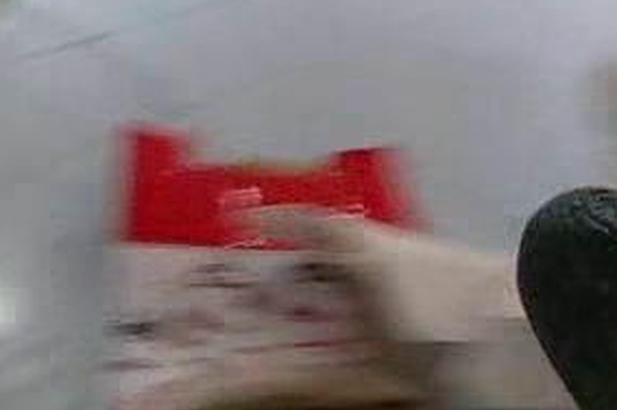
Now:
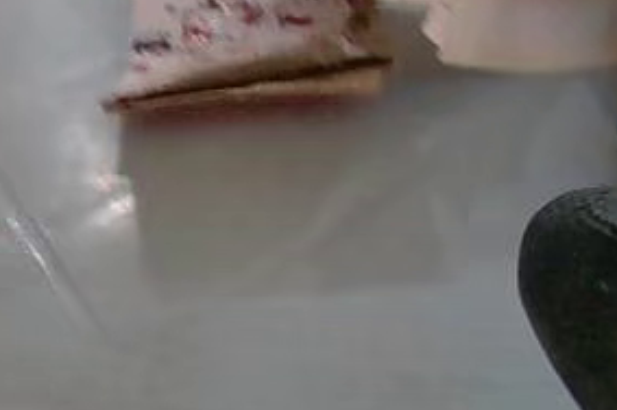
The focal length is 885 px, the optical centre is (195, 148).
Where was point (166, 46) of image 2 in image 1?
[159, 333]
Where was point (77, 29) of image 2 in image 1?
[56, 291]
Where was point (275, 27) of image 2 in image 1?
[280, 324]
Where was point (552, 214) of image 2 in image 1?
on the gripper
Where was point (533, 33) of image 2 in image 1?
hidden
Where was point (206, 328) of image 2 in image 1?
out of view
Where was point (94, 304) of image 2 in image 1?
out of view
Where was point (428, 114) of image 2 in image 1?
out of view
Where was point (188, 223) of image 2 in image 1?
out of view
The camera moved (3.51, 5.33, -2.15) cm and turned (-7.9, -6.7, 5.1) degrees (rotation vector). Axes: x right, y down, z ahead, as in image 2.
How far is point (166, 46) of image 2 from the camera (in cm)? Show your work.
Same point in image 1: (159, 333)
Lens distortion: small
With the camera's turn undone = (159, 333) rotated by (7.9, 6.7, -5.1) degrees = (273, 207)
Shift in y = 207 - 46 = 161 px
Pixels from centre = 207 - 148 = 59 px
Depth = (focal length × move down - pixels from centre × move ahead) / shift = (885 × 5.33 - 59 × (-2.15)) / 161 = (4717.05 - (-126.85)) / 161 = 4843.9 / 161 = 30.1 cm
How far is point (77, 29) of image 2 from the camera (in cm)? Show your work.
Same point in image 1: (56, 291)
Lens distortion: small
With the camera's turn undone = (56, 291) rotated by (7.9, 6.7, -5.1) degrees = (169, 174)
Shift in y = 174 - 29 = 145 px
Pixels from centre = 174 - 148 = 26 px
Depth = (focal length × move down - pixels from centre × move ahead) / shift = (885 × 5.33 - 26 × (-2.15)) / 145 = (4717.05 - (-55.9)) / 145 = 4772.95 / 145 = 32.9 cm
